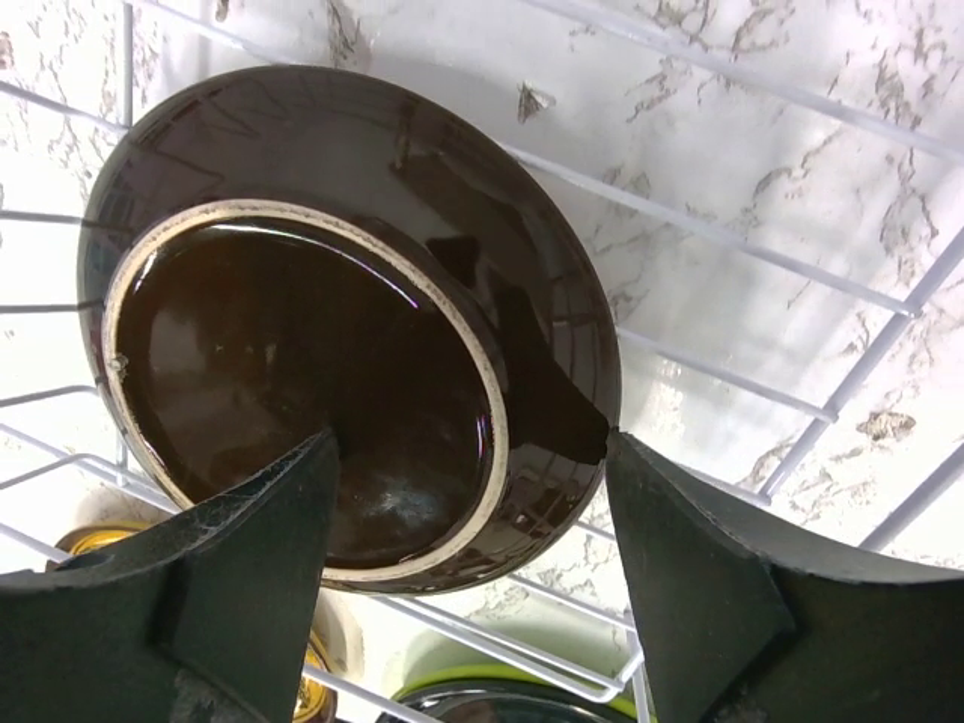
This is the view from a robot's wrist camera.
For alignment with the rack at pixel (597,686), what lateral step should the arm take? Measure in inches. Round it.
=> Close to 2 inches to the right.
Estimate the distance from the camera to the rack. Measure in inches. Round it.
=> I'd say 9 inches.
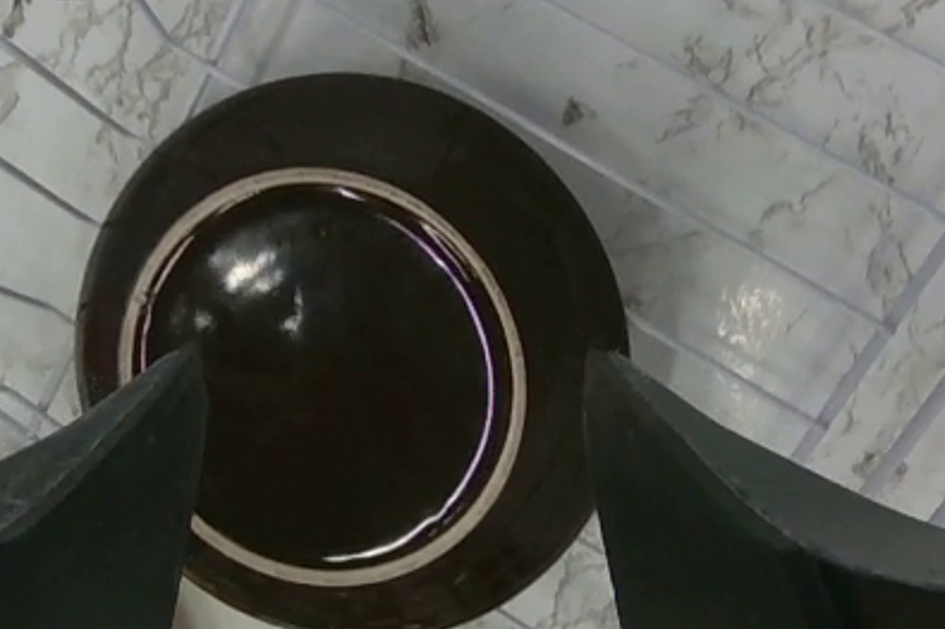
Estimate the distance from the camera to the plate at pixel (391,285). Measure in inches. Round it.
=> I'd say 9 inches.
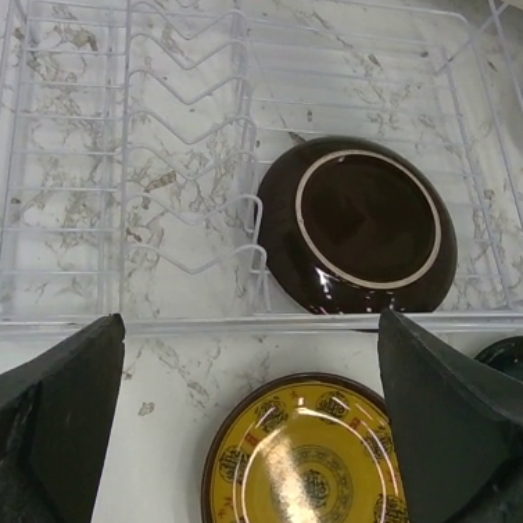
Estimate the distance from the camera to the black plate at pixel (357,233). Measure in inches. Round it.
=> I'd say 15 inches.
